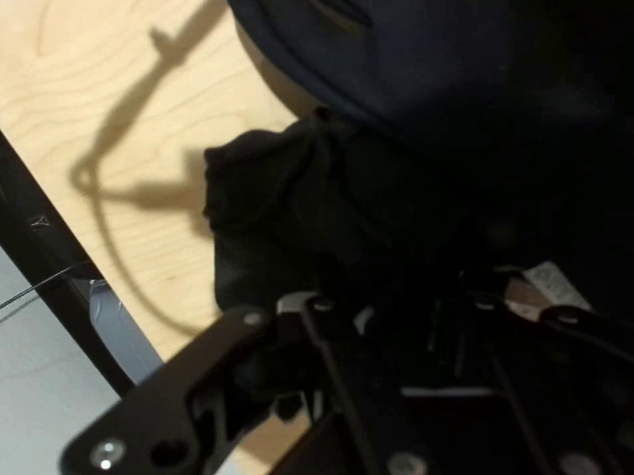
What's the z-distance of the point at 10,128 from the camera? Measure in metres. 0.219
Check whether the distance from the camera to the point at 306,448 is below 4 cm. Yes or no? no
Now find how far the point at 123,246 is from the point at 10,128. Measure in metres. 0.075
